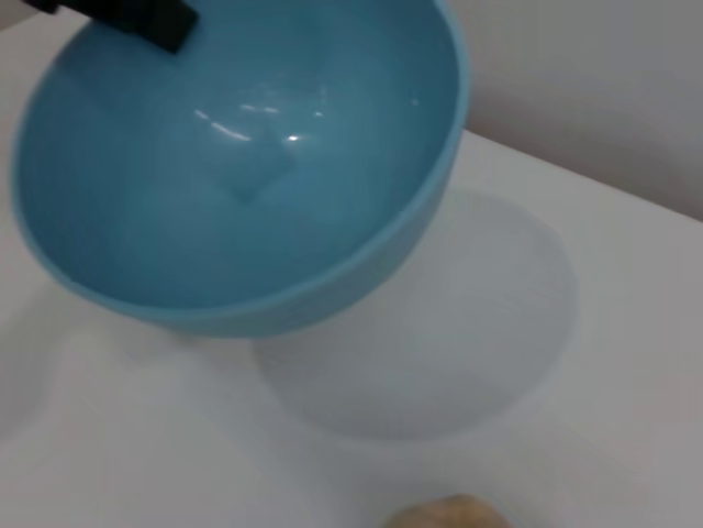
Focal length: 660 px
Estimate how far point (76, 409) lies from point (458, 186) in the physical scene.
0.235 meters
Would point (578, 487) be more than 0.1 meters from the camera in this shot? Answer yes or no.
Yes
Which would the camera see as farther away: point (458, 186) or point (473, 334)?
Point (458, 186)
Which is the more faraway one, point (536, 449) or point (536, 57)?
Point (536, 57)
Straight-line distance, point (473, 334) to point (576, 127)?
0.161 meters
